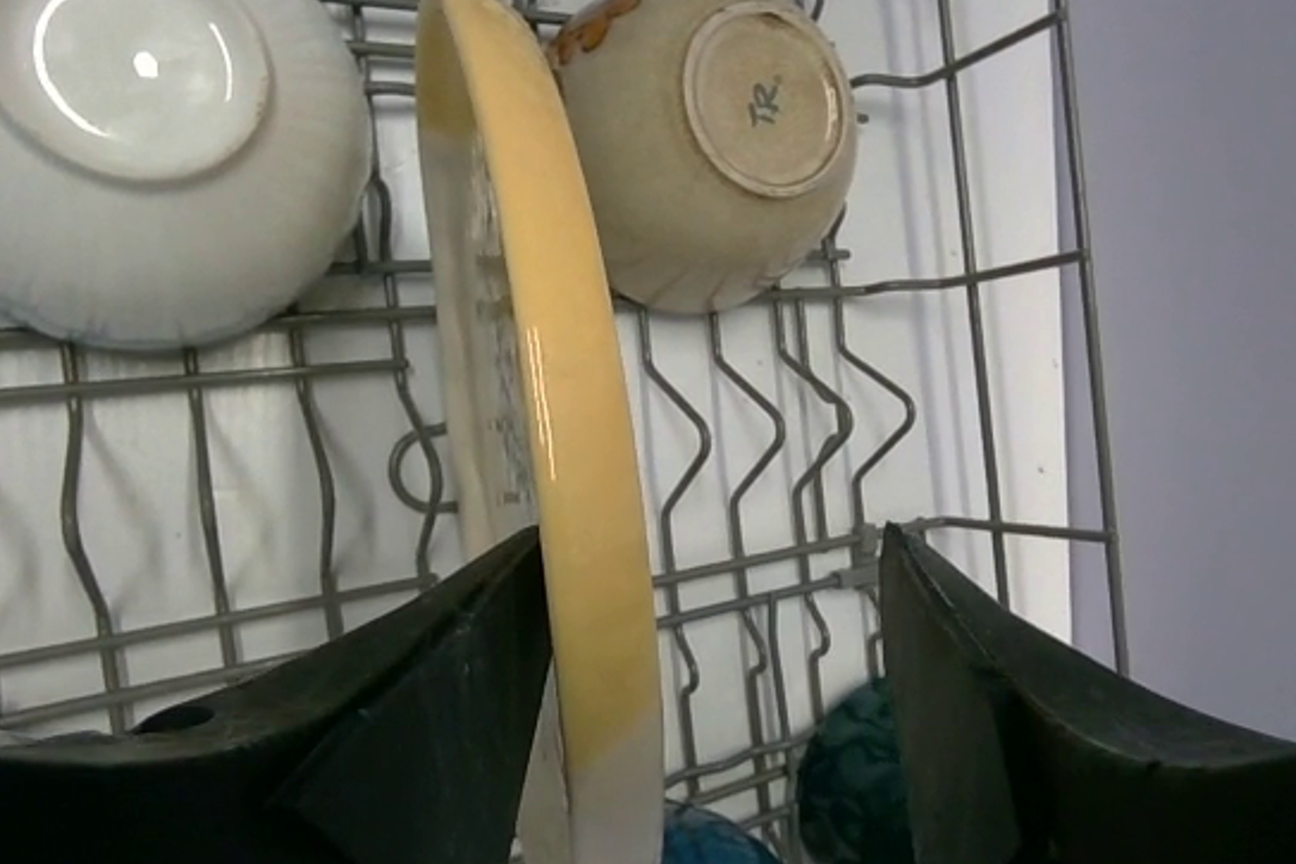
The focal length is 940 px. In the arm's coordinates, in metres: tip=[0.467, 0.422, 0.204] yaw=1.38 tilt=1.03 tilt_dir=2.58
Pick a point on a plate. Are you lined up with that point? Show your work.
Plate: pixel (542, 437)
Going straight down, the gripper lands at: (448, 514)
Offset right in the image ≈ -0.035 m (measured parallel to the ground, though from here the point appears right of the landing spot)
Offset up in the image ≈ 0.017 m
Image right, in the arm's axes = (cos(yaw), sin(yaw)) = (cos(1.38), sin(1.38)) = (0.190, 0.982)
Image up, in the arm's axes = (-sin(yaw), cos(yaw)) = (-0.982, 0.190)
Move = offset right × image right + offset up × image up = -0.035 × (0.190, 0.982) + 0.017 × (-0.982, 0.190) = (-0.023, -0.031) m
Goal = tip + move = (0.467, 0.422) + (-0.023, -0.031) = (0.444, 0.391) m
Length of the move = √((-0.023)² + (-0.031)²) = 0.039 m
Lined up (within 0.02 m)? 0.039 ≥ 0.02, so no
